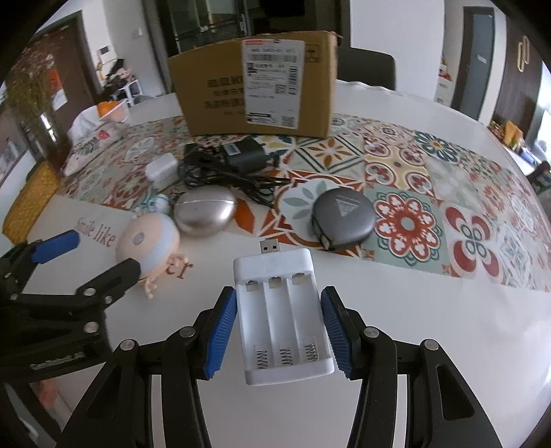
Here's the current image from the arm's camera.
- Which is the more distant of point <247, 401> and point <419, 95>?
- Point <419, 95>
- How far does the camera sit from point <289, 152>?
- 0.257 metres
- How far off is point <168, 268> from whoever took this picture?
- 0.175 metres
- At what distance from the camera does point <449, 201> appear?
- 0.192 metres
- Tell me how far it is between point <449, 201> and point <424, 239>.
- 0.084 metres
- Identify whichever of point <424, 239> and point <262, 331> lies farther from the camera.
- Point <424, 239>
